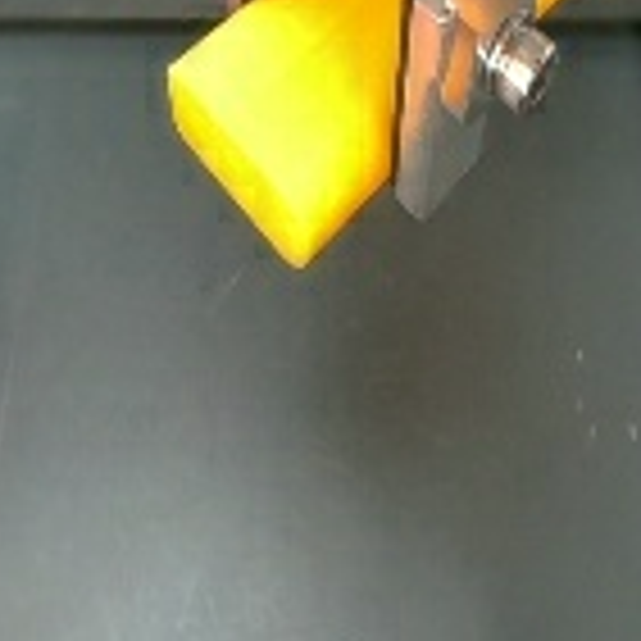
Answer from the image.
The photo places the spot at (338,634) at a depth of 215 millimeters.
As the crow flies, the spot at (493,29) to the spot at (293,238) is 44 millimeters.
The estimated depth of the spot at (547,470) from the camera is 233 millimeters.
